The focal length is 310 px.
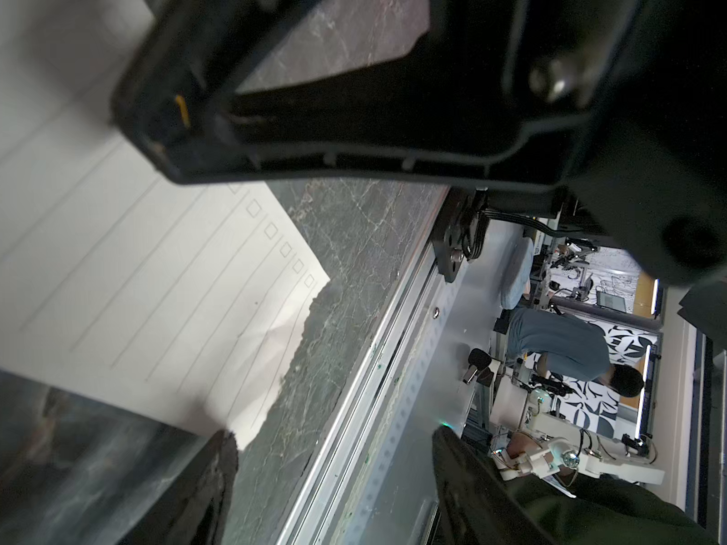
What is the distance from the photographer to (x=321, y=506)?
18.5 centimetres

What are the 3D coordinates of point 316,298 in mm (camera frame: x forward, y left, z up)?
(136, 22, -11)

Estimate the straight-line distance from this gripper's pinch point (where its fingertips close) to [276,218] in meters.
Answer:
0.071

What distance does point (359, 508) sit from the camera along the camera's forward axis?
238 millimetres

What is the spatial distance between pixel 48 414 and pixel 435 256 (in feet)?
0.797

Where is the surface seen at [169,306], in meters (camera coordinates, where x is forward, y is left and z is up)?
(0.079, 0.053, -0.009)

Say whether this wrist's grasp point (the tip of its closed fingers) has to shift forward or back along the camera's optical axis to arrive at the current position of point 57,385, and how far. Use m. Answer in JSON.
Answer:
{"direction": "back", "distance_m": 0.034}

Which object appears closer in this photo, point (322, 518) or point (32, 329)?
point (32, 329)

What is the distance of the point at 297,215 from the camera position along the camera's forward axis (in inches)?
4.51

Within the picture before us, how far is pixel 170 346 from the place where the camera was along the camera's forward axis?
0.082 meters

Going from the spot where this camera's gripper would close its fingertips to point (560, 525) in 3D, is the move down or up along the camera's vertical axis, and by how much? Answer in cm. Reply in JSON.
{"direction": "down", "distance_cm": 48.7}

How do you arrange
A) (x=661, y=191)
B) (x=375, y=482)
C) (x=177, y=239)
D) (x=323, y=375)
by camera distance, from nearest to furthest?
(x=661, y=191)
(x=177, y=239)
(x=323, y=375)
(x=375, y=482)

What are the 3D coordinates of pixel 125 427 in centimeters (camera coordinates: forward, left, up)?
(7.6, 6.4, -3.9)

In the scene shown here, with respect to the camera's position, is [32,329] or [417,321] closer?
[32,329]

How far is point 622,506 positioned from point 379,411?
0.890 metres

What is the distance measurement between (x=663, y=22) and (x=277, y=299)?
0.355 feet

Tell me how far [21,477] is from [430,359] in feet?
0.957

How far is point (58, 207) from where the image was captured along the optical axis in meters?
0.056

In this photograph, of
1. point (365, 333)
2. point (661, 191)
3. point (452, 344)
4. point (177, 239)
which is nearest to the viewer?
point (661, 191)

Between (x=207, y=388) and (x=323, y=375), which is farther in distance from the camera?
(x=323, y=375)

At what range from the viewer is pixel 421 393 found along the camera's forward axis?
31.3 cm

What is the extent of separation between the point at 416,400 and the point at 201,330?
10.09 inches

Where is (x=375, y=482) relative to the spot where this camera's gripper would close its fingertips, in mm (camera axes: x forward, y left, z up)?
(162, -19, -112)

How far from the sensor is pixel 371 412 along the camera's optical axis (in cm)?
21.9

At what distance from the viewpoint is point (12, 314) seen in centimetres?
5.3

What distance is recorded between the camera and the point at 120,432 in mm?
75

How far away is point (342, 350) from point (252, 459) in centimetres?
6.4
